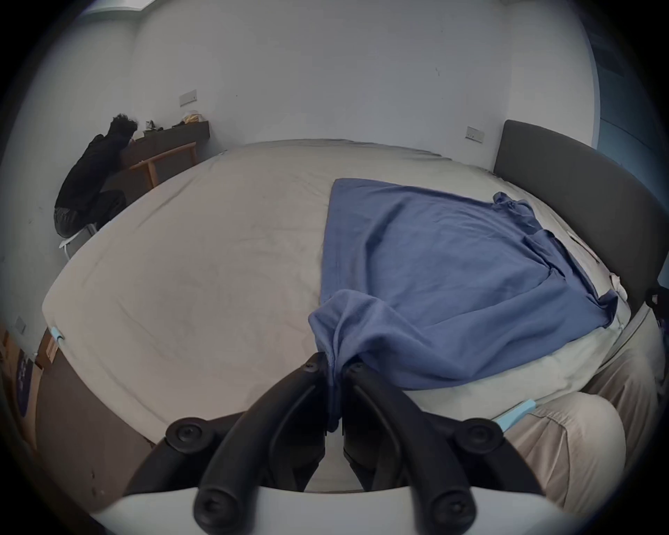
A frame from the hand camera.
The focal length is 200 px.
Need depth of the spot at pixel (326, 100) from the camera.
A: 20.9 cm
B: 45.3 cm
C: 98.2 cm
C
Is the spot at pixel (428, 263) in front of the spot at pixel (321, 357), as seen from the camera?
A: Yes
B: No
B
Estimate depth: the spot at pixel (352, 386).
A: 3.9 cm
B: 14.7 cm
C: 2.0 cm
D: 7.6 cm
D
